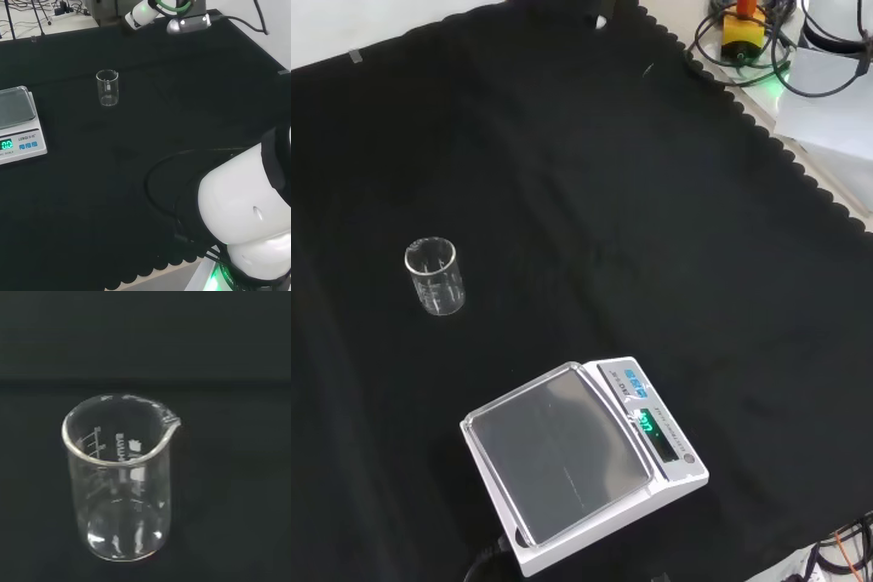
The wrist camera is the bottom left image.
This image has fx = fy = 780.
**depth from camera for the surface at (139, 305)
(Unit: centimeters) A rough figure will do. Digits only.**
75

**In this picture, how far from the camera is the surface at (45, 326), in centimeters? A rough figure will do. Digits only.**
73

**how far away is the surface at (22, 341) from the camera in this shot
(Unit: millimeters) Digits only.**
713

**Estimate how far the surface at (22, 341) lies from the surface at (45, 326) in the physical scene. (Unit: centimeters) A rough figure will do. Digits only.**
3

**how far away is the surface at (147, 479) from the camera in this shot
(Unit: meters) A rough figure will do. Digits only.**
0.47

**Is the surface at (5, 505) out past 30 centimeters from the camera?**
yes

